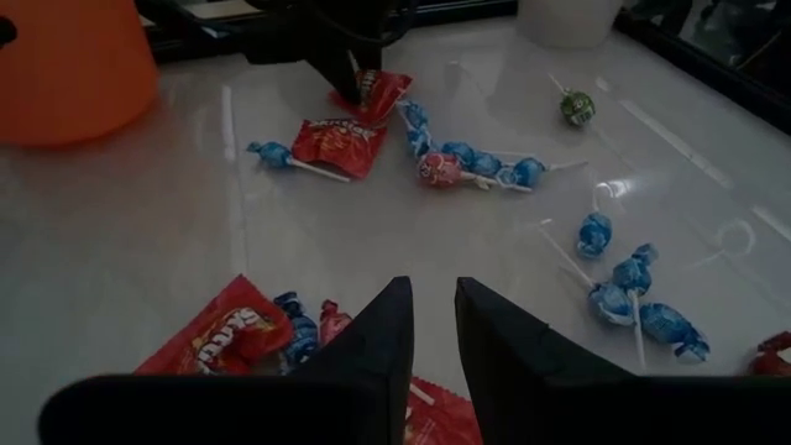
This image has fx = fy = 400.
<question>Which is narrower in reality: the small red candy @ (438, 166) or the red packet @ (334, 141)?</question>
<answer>small red candy</answer>
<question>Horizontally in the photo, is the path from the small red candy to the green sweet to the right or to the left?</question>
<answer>right</answer>
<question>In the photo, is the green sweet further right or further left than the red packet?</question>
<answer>right</answer>
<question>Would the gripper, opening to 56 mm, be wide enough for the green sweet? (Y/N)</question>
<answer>Y.</answer>
